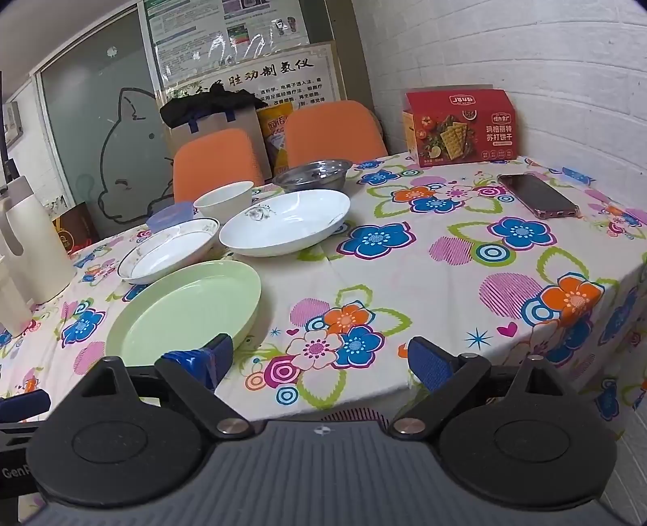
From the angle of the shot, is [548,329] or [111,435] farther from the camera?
[548,329]

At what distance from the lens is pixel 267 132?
1.336m

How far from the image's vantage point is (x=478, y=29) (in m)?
0.472

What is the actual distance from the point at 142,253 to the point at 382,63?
4.013 feet

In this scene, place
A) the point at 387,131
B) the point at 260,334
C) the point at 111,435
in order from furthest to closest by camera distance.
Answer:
the point at 387,131 → the point at 260,334 → the point at 111,435

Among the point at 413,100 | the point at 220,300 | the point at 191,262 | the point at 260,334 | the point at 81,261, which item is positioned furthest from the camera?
the point at 81,261

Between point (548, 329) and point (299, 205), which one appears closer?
point (548, 329)

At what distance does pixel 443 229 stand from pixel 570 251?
0.157m

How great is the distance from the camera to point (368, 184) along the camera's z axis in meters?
0.529

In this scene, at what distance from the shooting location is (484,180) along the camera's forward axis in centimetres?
45.1

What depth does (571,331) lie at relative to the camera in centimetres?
19.4

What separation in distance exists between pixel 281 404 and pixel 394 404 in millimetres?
75

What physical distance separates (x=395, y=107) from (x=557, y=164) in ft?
2.883

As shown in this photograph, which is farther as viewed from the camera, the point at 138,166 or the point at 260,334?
the point at 138,166

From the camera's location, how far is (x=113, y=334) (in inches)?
10.27

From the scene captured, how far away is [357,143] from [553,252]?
3.053 feet

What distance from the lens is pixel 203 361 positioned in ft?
0.322

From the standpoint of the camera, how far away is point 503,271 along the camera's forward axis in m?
0.249

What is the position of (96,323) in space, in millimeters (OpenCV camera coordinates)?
(-306, 79, 316)

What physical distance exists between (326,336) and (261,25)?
1563mm

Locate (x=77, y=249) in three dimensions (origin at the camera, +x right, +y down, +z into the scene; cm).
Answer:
(-140.6, -8.8, 129.1)

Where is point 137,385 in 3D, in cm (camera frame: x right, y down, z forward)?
(-5.7, 3.7, 7.4)

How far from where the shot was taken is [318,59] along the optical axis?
1.261m
